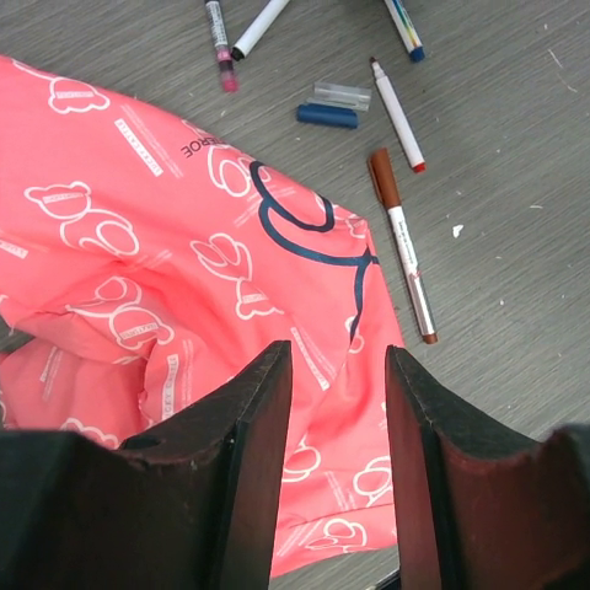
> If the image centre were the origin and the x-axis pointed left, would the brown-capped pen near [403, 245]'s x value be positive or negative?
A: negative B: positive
A: negative
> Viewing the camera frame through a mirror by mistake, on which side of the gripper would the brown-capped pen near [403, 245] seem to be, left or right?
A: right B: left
B: left
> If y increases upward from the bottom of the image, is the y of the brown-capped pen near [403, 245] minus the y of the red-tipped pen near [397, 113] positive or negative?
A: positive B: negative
B: negative
